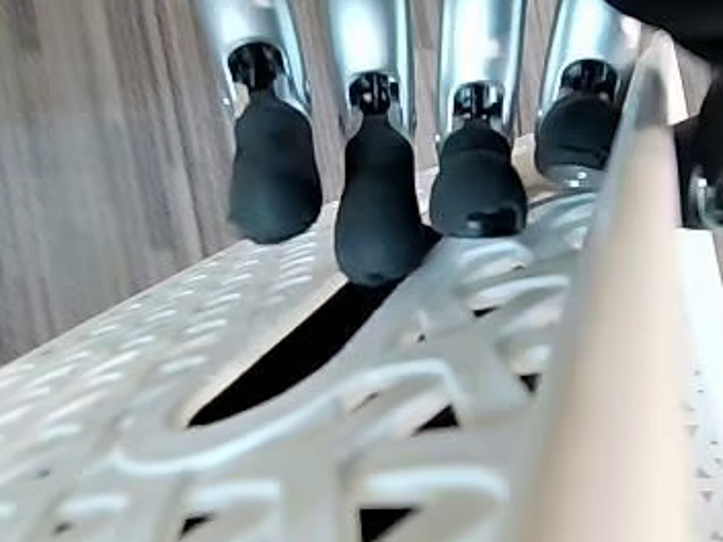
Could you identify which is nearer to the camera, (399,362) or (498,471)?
(498,471)

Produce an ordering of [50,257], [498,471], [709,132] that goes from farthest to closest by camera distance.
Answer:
1. [50,257]
2. [709,132]
3. [498,471]

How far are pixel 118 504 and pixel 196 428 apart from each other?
0.016 m

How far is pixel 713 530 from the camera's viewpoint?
0.697 ft

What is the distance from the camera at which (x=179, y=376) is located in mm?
138

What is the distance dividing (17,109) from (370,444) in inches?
27.08

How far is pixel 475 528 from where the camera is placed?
6.4cm

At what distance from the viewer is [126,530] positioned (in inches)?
3.61

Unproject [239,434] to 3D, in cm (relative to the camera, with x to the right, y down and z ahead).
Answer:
(-1.8, 2.5, 10.2)

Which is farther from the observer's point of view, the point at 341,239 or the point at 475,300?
the point at 341,239

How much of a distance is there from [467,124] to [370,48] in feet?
0.076

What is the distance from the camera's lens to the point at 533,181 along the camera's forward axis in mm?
134

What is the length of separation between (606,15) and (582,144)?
0.88 inches

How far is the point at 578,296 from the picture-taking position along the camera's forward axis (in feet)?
0.234

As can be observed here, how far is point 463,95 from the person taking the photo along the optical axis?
0.121m

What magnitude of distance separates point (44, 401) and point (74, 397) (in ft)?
0.037

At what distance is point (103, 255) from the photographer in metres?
0.700

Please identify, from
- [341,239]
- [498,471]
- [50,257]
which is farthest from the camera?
[50,257]

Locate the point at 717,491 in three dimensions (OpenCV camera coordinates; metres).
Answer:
(0.124, 0.077, 0.211)

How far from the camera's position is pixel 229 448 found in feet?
0.325

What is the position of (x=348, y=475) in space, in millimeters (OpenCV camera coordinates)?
(-1, 24, 76)

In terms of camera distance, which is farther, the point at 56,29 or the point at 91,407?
the point at 56,29
